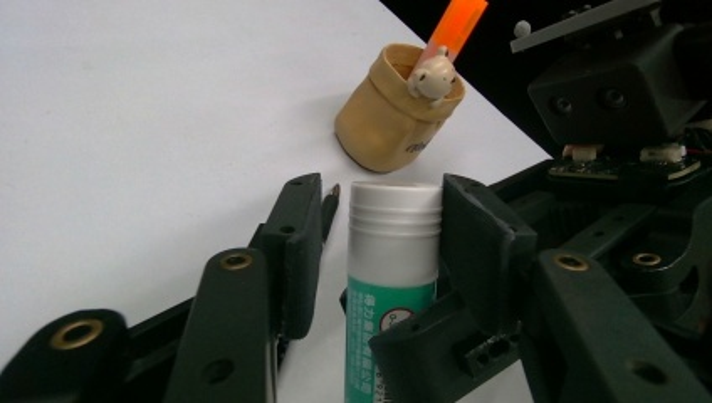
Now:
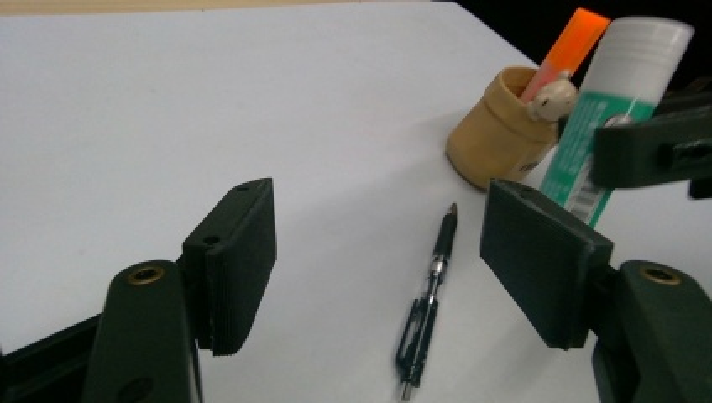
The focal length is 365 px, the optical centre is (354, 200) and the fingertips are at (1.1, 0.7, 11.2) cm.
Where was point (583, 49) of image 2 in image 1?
[465, 29]
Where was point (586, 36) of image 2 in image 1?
[467, 17]
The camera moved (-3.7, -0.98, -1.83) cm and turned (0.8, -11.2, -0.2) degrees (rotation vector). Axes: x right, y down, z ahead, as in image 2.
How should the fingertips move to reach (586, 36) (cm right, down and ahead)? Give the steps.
Same point in image 1: (467, 17)
Lens distortion: small, but the point shifts too little to triangulate reliably
Estimated depth ≈ 25.9 cm
Right of the camera ≈ 16.7 cm
Down from the camera ≈ -11.8 cm
From the fingertips = (right, down, depth) - fingertips = (16.7, -11.8, 25.9) - (1.1, 0.7, 11.2) = (15.6, -12.5, 14.7) cm
Would the fingertips close on that exact spot? no
